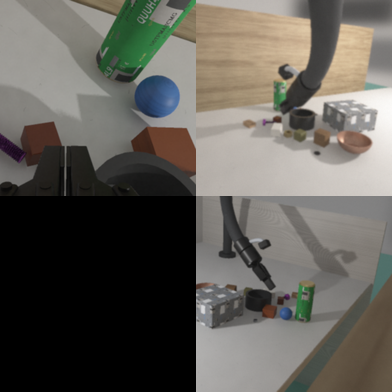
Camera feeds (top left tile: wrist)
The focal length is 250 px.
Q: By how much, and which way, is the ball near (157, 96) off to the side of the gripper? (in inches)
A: right: 3 in
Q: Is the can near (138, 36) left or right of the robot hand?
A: right
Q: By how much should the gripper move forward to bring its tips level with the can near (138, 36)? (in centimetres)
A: 10 cm
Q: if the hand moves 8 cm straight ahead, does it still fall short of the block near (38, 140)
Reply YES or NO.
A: NO
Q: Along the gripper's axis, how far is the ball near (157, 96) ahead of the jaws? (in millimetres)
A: 92 mm
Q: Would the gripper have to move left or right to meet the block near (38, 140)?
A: left
